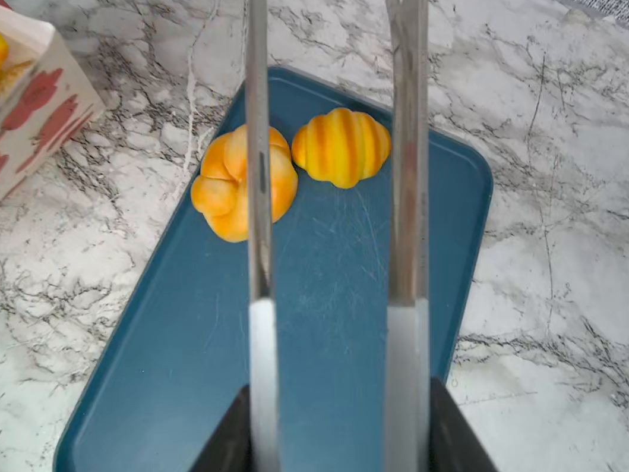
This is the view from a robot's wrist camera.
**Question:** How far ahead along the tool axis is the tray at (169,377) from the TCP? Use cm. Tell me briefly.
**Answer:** About 16.4 cm along the axis.

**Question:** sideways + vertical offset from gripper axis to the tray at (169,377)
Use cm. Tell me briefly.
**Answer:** It's 14.2 cm left and 19.3 cm down.

